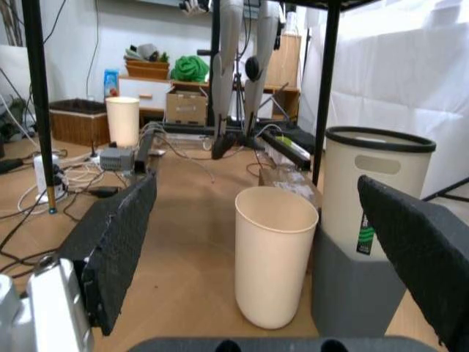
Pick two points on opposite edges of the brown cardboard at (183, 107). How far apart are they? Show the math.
True size: about 34.4 cm
Edges: (166, 106), (206, 109)
Size in the image = sqrt((206 - 166)^2 + (109 - 106)^2) = 40 px
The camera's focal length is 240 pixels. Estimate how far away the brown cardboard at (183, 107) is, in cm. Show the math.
Depth = focal length * true size / size in the image = 240 * 34.4 / 40 = 206.4 cm
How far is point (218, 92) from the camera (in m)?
1.192
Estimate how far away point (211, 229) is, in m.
1.037
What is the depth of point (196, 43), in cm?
246.5
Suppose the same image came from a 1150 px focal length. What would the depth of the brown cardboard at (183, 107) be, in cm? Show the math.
Depth = focal length * true size / size in the image = 1150 * 34.4 / 40 = 989.0 cm
